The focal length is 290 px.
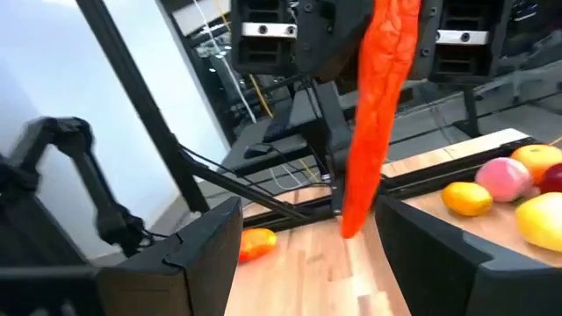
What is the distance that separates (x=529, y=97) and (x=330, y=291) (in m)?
3.331

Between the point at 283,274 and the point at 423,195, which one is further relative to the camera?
the point at 423,195

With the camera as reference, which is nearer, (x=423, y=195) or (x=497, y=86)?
(x=423, y=195)

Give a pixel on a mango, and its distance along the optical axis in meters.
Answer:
[255,243], 0.596 meters

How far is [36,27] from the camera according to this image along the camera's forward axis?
231.4 cm

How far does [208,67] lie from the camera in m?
3.634

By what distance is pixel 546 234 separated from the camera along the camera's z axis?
372mm

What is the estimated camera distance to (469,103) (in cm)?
241.8

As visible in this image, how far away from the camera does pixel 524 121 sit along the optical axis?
2.406 metres

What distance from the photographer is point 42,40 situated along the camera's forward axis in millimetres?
2342

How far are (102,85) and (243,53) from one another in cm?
312.7

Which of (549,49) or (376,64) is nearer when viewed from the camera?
(376,64)

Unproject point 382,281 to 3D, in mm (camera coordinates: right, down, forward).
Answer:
(150, 194, 446)

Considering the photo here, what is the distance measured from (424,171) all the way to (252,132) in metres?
0.913

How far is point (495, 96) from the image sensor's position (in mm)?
3056

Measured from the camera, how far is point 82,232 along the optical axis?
2.556 meters

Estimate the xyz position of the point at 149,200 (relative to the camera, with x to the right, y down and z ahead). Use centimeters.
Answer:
(-151.0, 47.4, 312.7)

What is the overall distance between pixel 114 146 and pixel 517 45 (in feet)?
11.190
